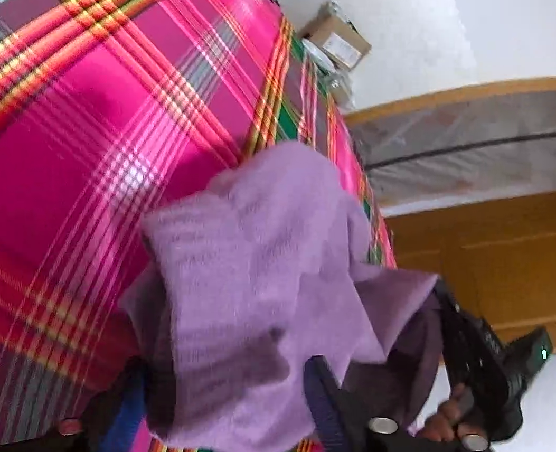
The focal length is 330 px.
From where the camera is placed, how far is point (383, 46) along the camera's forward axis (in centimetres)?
113.5

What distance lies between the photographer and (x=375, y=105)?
1325 mm

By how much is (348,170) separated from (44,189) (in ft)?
1.453

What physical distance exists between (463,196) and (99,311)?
2104mm

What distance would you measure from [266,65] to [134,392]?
11.86 inches

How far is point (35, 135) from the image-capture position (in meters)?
0.090

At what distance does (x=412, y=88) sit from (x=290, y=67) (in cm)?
110.1

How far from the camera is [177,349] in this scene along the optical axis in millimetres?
98

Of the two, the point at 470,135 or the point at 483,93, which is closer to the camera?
the point at 483,93

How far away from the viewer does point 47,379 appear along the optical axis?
77mm

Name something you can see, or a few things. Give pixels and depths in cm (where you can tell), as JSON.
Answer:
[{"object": "pink plaid table cover", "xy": [12, 189], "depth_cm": 8.0}, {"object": "wooden door", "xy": [525, 258]}, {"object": "purple garment", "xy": [255, 284]}]

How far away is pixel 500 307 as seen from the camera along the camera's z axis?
3.871ft

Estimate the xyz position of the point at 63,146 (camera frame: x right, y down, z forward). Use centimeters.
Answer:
(-7.8, -3.4, 10.1)

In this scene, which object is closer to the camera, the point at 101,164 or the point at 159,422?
the point at 159,422

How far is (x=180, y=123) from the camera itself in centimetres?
16.4

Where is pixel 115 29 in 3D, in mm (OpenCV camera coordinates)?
(-78, -107, 132)

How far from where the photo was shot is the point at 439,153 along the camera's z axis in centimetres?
166.4

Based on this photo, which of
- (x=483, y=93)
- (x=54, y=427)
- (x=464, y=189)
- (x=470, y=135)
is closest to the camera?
(x=54, y=427)
